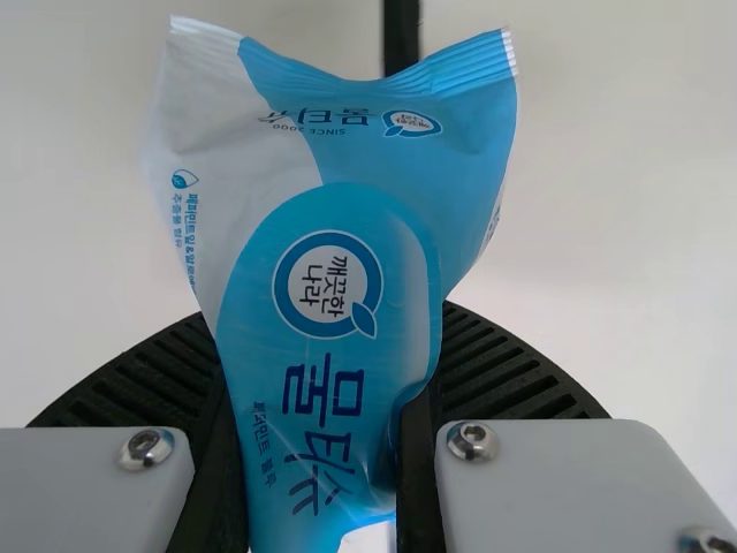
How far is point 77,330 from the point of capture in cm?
22.6

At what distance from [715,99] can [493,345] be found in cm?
21.4

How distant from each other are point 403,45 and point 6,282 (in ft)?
0.750

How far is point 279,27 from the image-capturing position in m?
0.214

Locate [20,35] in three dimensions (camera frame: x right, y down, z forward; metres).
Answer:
(-0.167, -0.115, 0.215)

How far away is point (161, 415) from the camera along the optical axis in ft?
0.247

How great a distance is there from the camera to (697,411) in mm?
229

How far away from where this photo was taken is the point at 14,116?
218 mm

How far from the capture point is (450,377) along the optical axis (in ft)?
0.276

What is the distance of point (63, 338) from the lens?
22.7cm

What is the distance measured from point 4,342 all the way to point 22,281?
33 mm

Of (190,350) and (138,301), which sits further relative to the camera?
(138,301)

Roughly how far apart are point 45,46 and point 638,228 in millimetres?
302

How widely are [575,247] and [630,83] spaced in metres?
0.083

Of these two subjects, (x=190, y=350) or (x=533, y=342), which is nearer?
(x=190, y=350)

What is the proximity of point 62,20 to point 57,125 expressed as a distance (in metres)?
0.049

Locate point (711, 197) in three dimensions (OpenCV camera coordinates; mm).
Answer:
(169, -39, 221)

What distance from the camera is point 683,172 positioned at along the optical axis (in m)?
0.220

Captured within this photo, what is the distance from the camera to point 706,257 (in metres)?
0.223

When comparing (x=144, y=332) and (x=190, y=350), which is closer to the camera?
(x=190, y=350)

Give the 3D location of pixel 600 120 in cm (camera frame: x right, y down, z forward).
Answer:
(11.2, -7.5, 21.8)
